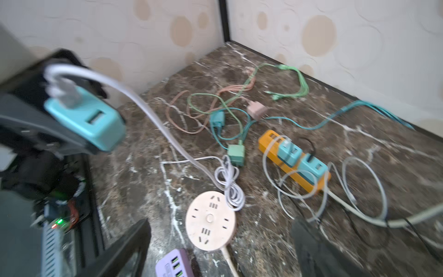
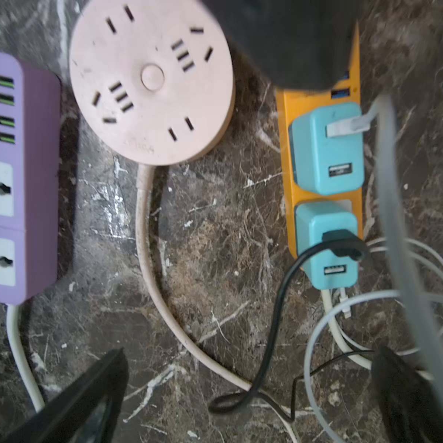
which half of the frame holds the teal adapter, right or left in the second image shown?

right

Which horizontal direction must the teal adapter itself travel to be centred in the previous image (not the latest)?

right

